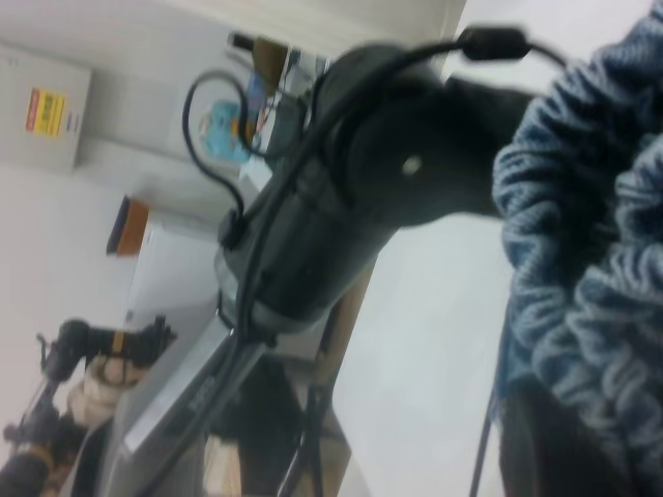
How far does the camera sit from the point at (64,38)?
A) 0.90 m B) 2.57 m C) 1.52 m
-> B
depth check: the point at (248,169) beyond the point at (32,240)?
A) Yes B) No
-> B
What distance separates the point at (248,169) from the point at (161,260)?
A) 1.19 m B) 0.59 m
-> B
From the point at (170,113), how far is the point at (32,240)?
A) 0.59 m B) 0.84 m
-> B
